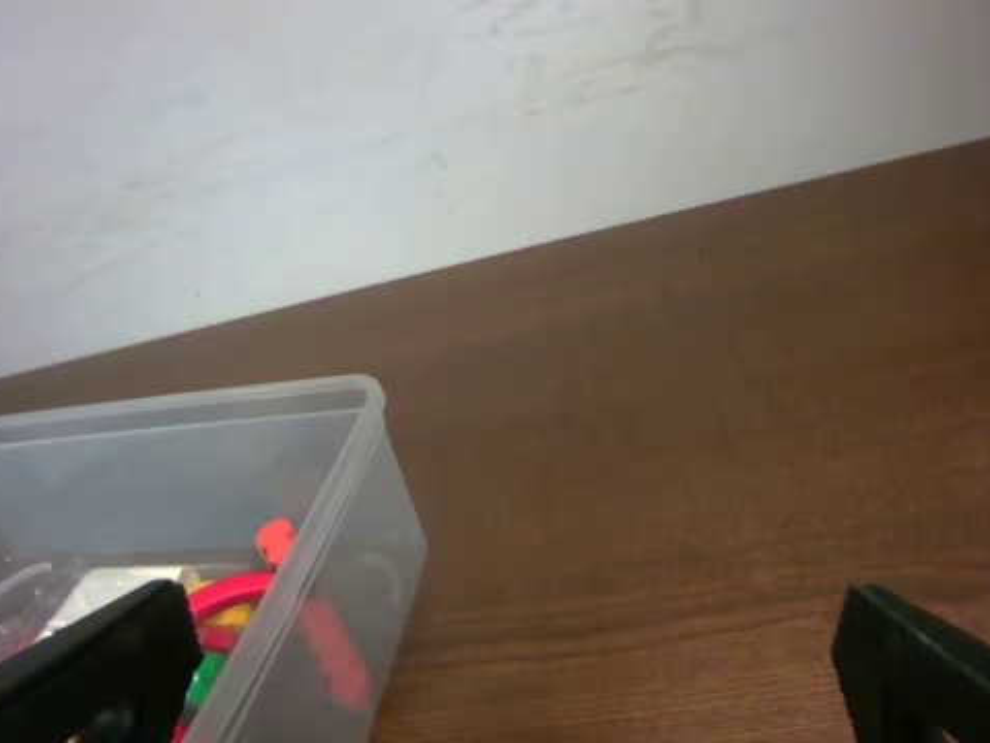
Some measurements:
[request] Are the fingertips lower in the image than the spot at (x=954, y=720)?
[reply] No
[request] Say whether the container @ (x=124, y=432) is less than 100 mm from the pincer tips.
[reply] No
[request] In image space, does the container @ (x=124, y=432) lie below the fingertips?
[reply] No
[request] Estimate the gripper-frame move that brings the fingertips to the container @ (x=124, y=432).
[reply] 196 mm left, 98 mm down and 221 mm forward
